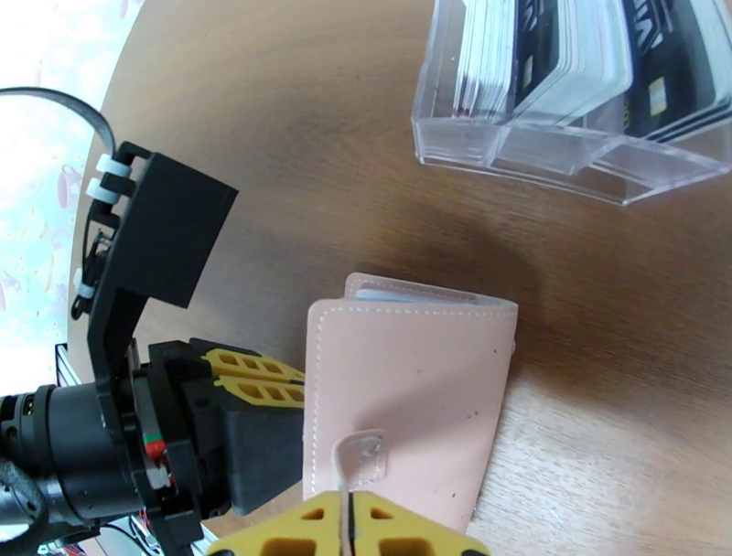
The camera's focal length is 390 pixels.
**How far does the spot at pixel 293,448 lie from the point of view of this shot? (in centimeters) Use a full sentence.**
Looking through the camera, the spot at pixel 293,448 is about 14.5 centimeters away.

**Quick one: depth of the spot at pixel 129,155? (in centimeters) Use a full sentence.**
The spot at pixel 129,155 sits 9.5 centimeters from the camera.

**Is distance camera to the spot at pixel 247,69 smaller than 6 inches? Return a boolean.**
false

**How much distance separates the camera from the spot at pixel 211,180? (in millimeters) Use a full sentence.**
Along the camera's viewing axis, the spot at pixel 211,180 is 101 millimeters out.

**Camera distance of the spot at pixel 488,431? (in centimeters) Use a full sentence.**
The spot at pixel 488,431 lies at roughly 13.2 centimeters from the camera.

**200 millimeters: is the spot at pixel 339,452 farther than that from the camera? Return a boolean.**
false

